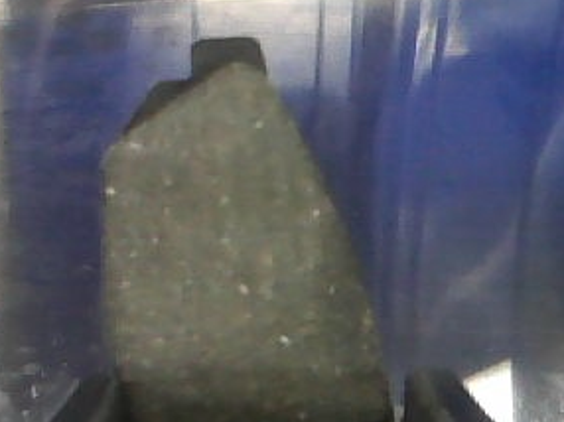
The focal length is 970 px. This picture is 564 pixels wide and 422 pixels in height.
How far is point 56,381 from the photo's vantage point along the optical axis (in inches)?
14.11

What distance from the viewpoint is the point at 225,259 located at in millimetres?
116

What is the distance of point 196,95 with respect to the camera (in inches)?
5.14

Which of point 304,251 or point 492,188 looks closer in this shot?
point 304,251

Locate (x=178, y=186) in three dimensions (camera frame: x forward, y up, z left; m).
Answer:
(0.125, 0.003, 0.013)

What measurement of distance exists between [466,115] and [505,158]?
3.4 centimetres

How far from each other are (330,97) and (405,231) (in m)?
0.094

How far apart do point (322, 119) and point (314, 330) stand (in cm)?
37.8

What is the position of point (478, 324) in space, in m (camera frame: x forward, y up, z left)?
(0.412, -0.048, -0.082)

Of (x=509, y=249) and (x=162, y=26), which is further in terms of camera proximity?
(x=162, y=26)

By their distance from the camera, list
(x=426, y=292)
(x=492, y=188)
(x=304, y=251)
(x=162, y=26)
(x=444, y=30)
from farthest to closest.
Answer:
1. (x=444, y=30)
2. (x=162, y=26)
3. (x=492, y=188)
4. (x=426, y=292)
5. (x=304, y=251)

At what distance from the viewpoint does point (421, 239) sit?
17.34 inches

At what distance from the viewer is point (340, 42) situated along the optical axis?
530 mm

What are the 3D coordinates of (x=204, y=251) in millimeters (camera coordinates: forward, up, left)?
(117, -5, 9)

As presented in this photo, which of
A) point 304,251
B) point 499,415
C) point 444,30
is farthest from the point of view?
point 444,30

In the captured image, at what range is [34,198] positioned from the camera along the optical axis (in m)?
0.419

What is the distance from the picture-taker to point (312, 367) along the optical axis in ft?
0.362

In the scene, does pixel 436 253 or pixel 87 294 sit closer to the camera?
pixel 87 294

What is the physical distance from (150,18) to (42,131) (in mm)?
104

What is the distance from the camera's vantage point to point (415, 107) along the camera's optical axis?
0.504 m

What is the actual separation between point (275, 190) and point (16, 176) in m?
0.324

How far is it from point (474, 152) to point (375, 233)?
3.31 inches

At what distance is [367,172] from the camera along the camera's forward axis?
1.526ft
